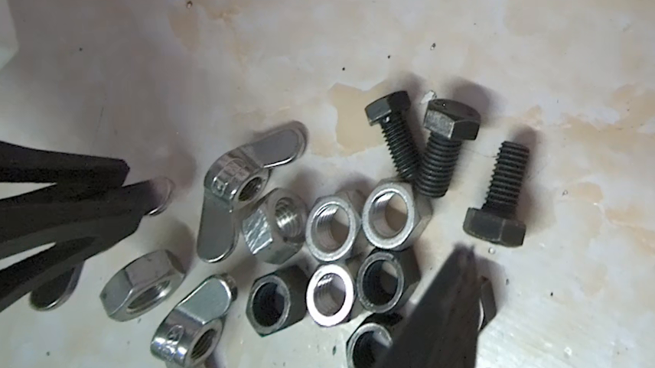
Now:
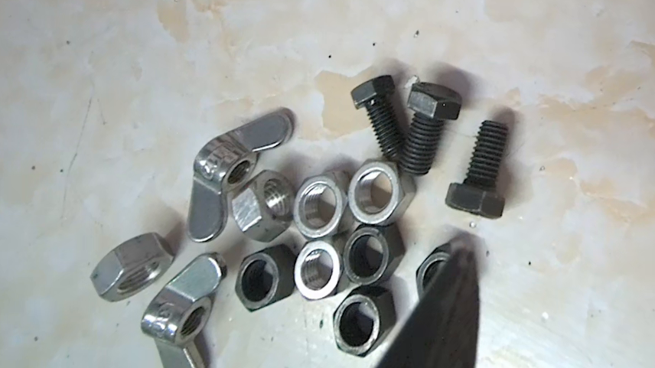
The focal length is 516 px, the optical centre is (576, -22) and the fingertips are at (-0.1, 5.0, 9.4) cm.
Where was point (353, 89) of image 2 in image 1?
[367, 105]
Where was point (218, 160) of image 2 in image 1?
[229, 177]
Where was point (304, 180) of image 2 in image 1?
[317, 199]
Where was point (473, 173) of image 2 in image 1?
[492, 198]
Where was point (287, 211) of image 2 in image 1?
[299, 232]
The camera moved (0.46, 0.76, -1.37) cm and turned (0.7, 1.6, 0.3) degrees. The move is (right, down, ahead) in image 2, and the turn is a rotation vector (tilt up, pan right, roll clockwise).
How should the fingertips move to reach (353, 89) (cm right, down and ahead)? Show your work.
Match in image 1: (367, 105)
Lens distortion: small
Without the rotation = (367, 105) rotated by (-0.7, -1.6, -0.3) degrees = (350, 114)
Shift in y = 114 − 89 = 25 px
Pixels from centre = 114 − (-22) = 136 px
Depth = (focal length × move down − pixels from centre × move ahead) ÷ shift = (516 × 0.76 − 136 × (-1.37)) ÷ 25 = (392.16 − (-186.32)) ÷ 25 = 578.48 ÷ 25 = 23.1 cm
Right of the camera ≈ -10.0 cm
Down from the camera ≈ 4.6 cm
From the fingertips = (right, down, depth) − fingertips = (-10.0, 4.6, 23.1) − (-0.1, 5.0, 9.4) = (-9.9, -0.4, 13.7) cm
Between the fingers? no
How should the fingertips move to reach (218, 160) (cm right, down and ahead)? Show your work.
Match in image 1: (229, 177)
Lens distortion: small
Without the rotation = (229, 177) rotated by (-0.7, -1.6, -0.3) degrees = (207, 190)
Shift in y = 190 − 160 = 30 px
Pixels from centre = 190 − (-22) = 212 px
Depth = (focal length × move down − pixels from centre × move ahead) ÷ shift = (516 × 0.76 − 212 × (-1.37)) ÷ 30 = (392.16 − (-290.44)) ÷ 30 = 682.6 ÷ 30 = 22.8 cm
Right of the camera ≈ -15.9 cm
Down from the camera ≈ 7.5 cm
From the fingertips = (right, down, depth) − fingertips = (-15.9, 7.5, 22.8) − (-0.1, 5.0, 9.4) = (-15.8, 2.5, 13.4) cm
Between the fingers? no
